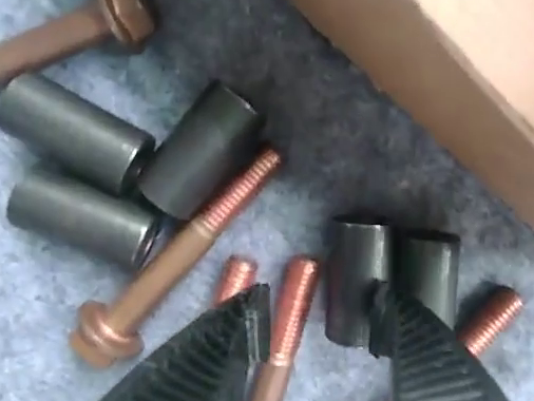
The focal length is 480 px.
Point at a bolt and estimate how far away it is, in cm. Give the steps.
Location: (120, 13)
Edge pixels: (3, 41), (150, 2)
Apparent size = √((150 - 3)² + (41 - 2)²) = 152 px
True size ≈ 3.9 cm
Distance = focal length · true size / apparent size = 480 · 3.9 / 152 = 12.3 cm
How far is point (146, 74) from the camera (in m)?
0.13
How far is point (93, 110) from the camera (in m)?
0.12
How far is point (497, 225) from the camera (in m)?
0.14
